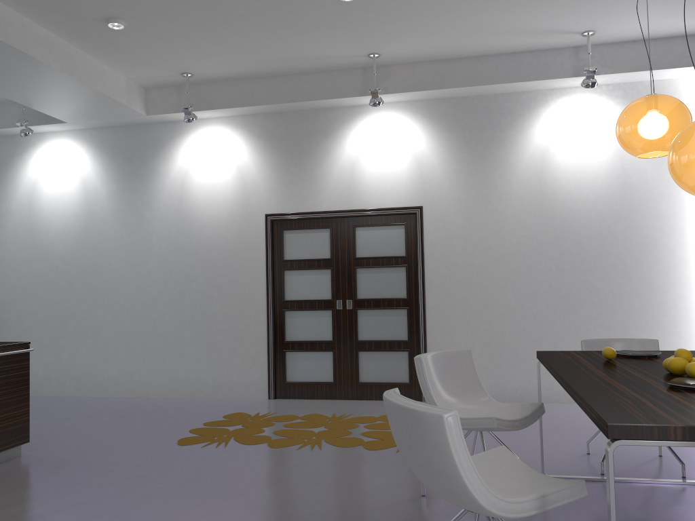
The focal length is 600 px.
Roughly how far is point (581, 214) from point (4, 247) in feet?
22.1

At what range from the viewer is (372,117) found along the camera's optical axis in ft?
21.5

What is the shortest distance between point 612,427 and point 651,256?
4.71 meters

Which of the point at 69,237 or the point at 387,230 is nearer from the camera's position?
the point at 387,230

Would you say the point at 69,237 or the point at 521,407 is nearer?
the point at 521,407

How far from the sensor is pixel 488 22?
17.3 feet

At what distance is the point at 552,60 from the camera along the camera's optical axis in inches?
232

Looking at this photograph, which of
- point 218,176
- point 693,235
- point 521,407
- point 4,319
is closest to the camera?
point 521,407

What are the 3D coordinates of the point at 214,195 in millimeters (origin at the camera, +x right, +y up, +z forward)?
(-1527, 750, 6891)

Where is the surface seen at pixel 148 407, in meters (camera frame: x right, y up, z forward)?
(-2.10, -1.55, 6.36)

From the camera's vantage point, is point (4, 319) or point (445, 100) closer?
point (445, 100)

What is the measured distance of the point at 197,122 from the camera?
6.97m

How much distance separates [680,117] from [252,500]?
3.05 m

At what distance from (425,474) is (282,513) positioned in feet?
4.83

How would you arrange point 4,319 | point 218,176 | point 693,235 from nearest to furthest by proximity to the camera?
1. point 693,235
2. point 218,176
3. point 4,319

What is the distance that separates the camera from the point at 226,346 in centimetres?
678

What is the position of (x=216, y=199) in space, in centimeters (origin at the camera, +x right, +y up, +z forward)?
(-149, 70, 688)

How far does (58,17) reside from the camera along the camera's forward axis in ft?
16.4

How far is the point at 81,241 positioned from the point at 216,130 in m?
2.13

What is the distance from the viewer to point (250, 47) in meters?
5.69

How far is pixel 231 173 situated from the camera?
686cm

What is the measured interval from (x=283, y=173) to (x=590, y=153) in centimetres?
324

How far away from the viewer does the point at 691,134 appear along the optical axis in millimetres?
2242
